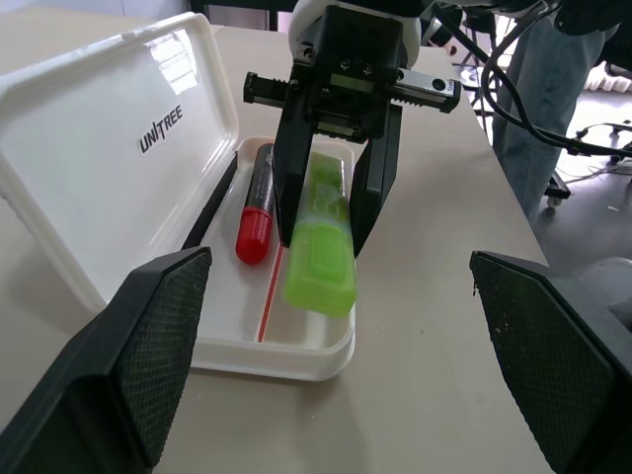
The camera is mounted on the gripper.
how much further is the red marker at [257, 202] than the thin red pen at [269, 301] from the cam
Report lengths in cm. 4.1 cm
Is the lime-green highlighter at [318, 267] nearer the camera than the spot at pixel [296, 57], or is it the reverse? the lime-green highlighter at [318, 267]
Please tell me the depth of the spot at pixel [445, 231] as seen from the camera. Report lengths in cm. 25.3 cm
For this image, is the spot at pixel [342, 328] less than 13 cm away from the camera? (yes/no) no
